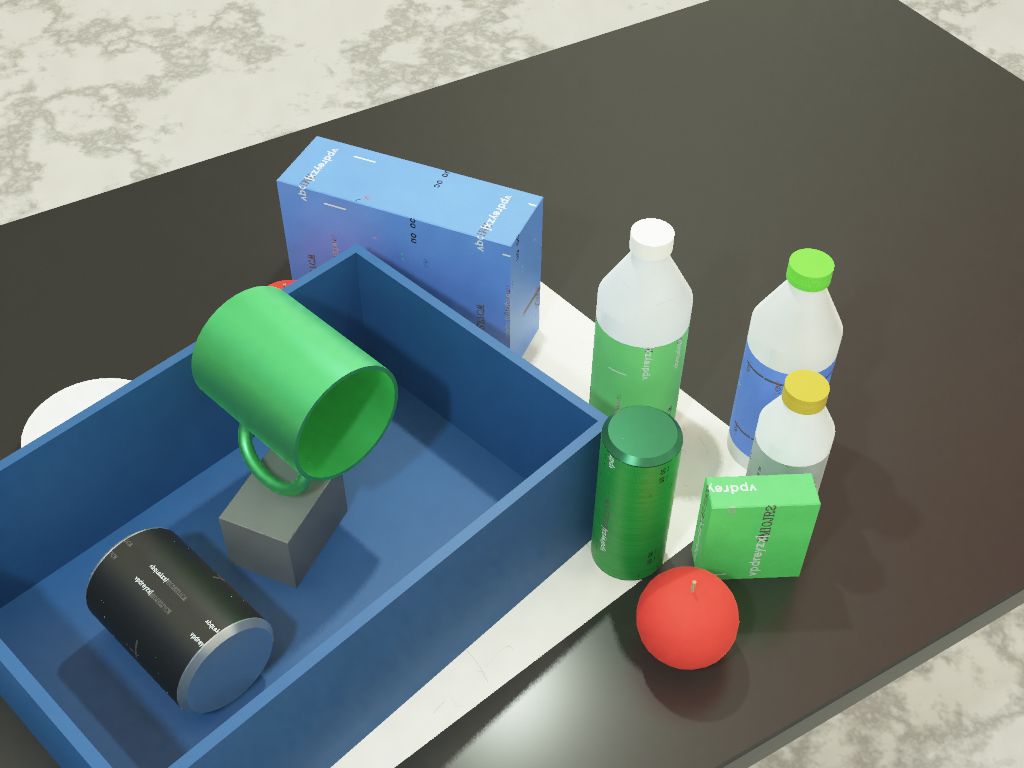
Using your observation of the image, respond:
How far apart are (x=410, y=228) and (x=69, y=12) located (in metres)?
2.41

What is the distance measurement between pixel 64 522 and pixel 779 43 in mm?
925

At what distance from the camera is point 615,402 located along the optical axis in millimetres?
936

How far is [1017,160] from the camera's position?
123.6cm

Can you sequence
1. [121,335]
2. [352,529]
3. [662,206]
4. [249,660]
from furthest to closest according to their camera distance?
[662,206], [121,335], [352,529], [249,660]

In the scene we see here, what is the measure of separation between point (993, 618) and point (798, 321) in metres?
0.26

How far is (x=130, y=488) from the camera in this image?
89.9 centimetres

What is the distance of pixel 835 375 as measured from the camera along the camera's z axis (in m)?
1.03

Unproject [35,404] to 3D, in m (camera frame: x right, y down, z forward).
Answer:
(-0.382, 0.016, 1.001)

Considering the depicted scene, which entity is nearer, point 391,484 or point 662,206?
point 391,484

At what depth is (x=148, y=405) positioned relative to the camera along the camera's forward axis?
0.87 meters

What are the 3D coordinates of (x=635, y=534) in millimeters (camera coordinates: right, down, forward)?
(83, 102, 844)

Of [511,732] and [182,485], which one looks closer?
[511,732]

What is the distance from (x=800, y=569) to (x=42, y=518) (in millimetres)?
527

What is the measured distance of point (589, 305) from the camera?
3.564ft

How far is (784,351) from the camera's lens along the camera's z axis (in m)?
0.86

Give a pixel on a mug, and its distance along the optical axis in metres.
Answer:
(284, 382), 0.791 metres

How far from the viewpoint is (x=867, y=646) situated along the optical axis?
85.3 cm

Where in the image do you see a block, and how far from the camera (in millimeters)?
[281,524], 849 millimeters
